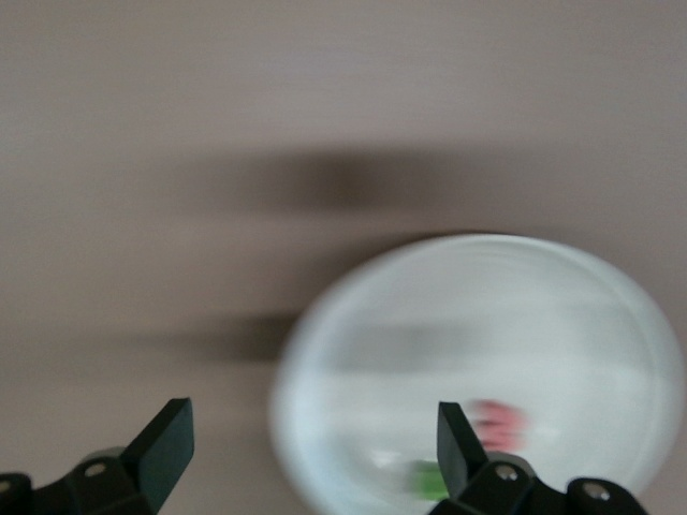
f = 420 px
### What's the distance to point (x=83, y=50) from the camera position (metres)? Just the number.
0.192

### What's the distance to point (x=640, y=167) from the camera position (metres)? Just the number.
0.199

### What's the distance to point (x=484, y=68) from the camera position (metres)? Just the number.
0.189

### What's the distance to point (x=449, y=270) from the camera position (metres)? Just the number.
0.211

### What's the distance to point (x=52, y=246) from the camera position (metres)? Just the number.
0.220

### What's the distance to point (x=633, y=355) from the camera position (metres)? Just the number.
0.209

